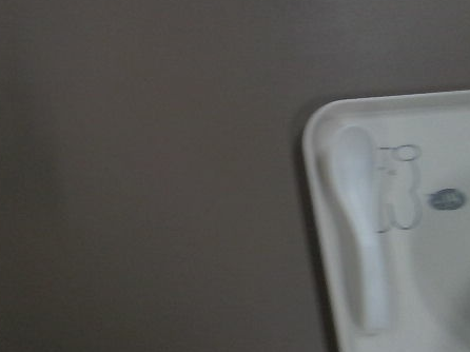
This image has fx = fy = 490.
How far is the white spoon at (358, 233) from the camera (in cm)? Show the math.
Physical span: about 14.5 cm
Endpoints: (348, 127), (368, 333)
Span in the image = sqrt((368 - 348)^2 + (333 - 127)^2) = 207 px
Depth = focal length * physical span / span in the image = 490 * 14.5 / 207 = 34.3 cm
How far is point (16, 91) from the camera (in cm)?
33.4
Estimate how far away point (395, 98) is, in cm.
36.0
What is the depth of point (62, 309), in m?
0.323
